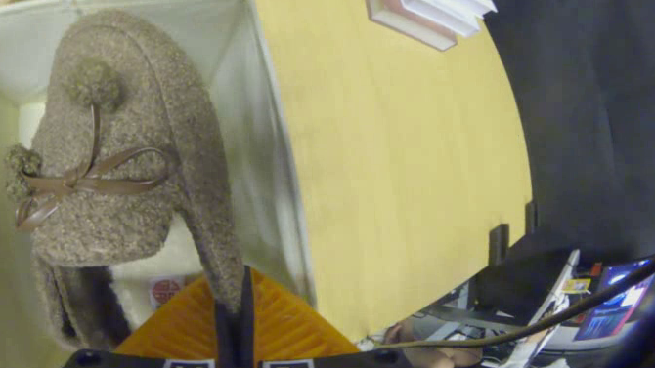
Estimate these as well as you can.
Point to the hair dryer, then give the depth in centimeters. Hair dryer not found.
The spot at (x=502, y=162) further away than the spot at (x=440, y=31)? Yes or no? Yes.
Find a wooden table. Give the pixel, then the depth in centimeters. (x=390, y=160), 40.8 centimeters
